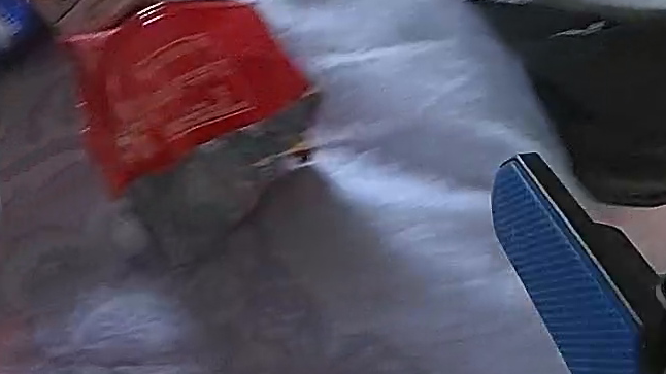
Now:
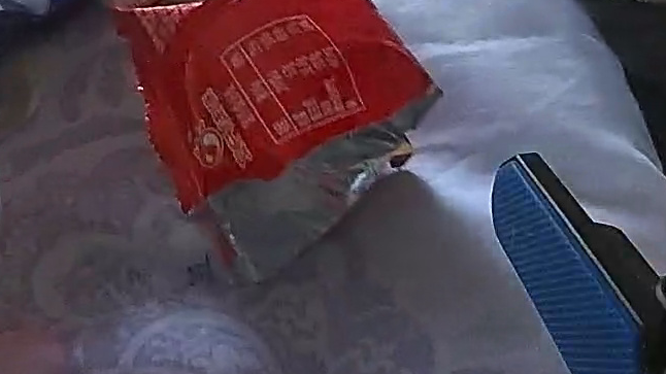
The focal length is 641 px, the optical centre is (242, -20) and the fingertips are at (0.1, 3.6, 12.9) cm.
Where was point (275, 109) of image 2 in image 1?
[171, 112]
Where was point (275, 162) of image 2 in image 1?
[170, 155]
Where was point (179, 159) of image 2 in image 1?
[106, 160]
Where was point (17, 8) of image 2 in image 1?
out of view
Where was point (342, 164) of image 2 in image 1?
[250, 161]
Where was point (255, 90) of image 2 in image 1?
[157, 98]
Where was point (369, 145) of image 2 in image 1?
[272, 144]
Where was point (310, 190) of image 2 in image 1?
[224, 184]
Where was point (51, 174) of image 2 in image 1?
[18, 188]
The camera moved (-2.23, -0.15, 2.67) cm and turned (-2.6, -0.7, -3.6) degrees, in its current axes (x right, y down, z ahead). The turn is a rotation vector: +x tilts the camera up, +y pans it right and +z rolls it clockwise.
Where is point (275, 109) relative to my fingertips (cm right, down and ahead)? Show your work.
Same point in image 1: (171, 112)
Lens distortion: small
Without the rotation = (171, 112) rotated by (2.6, 0.7, 3.6) degrees = (172, 77)
Disparity in x = 172 − 275 = -103 px
Pixels from centre = 172 − 242 = -70 px
Depth = (focal length × move right − pixels from centre × move ahead) / disparity = (641 × (-2.23) − (-70) × 2.67) / (-103) = (-1429.43 − (-186.9)) / (-103) = -1242.53 / (-103) = 12.1 cm
Right of the camera = (x − centre x) × depth / focal length = (275 − 242) × 12.1 / 641 = 0.6 cm
Down from the camera = (y − centre y) × depth / focal length = (109 − (-20)) × 12.1 / 641 = 2.4 cm
Offset = (right, down, depth) − fingertips = (0.6, 2.4, 12.1) − (0.1, 3.6, 12.9) = (0.5, -1.2, -0.8) cm
Is that point where the fingertips would close? maybe
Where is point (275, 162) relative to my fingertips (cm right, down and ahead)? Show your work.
Same point in image 1: (170, 155)
Lens distortion: small
Without the rotation = (170, 155) rotated by (2.6, 0.7, 3.6) degrees = (169, 119)
Disparity in x = 169 − 275 = -106 px
Pixels from centre = 169 − 242 = -73 px
Depth = (focal length × move right − pixels from centre × move ahead) / disparity = (641 × (-2.23) − (-73) × 2.67) / (-106) = (-1429.43 − (-194.91)) / (-106) = -1234.52 / (-106) = 11.6 cm
Right of the camera = (x − centre x) × depth / focal length = (275 − 242) × 11.6 / 641 = 0.6 cm
Down from the camera = (y − centre y) × depth / focal length = (162 − (-20)) × 11.6 / 641 = 3.3 cm
Offset = (right, down, depth) − fingertips = (0.6, 3.3, 11.6) − (0.1, 3.6, 12.9) = (0.5, -0.3, -1.3) cm
Is that point where the fingertips would close? yes
